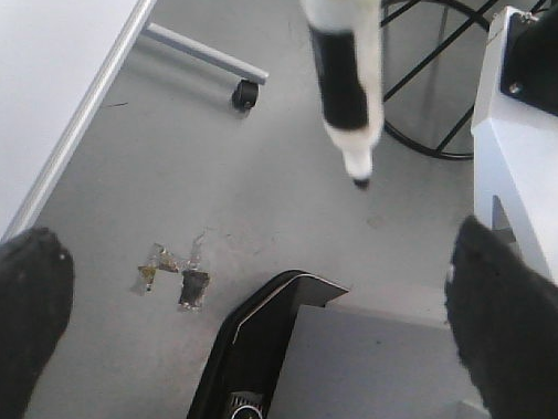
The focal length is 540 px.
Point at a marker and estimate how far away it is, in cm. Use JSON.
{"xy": [343, 50], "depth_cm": 11.8}
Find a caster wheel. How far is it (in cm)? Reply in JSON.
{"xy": [243, 97], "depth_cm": 116.0}
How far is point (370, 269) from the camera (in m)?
1.118
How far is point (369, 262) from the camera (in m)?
1.123
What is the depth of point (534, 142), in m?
0.405
